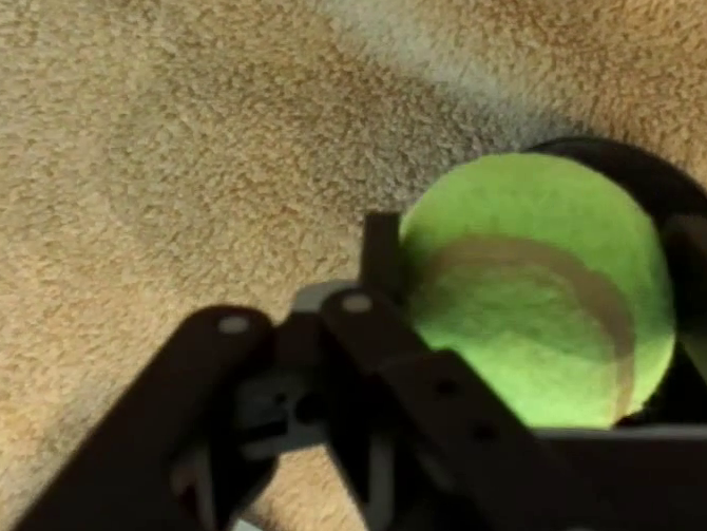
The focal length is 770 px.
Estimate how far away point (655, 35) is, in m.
0.23
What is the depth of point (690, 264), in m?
0.15
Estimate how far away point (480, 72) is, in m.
0.23
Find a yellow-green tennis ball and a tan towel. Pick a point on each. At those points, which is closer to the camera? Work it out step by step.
Yellow-green tennis ball: pixel (529, 238), depth ≈ 14.7 cm
Tan towel: pixel (125, 29), depth ≈ 23.0 cm
Compare the depths: 14.7 < 23.0
Closer to the camera: yellow-green tennis ball
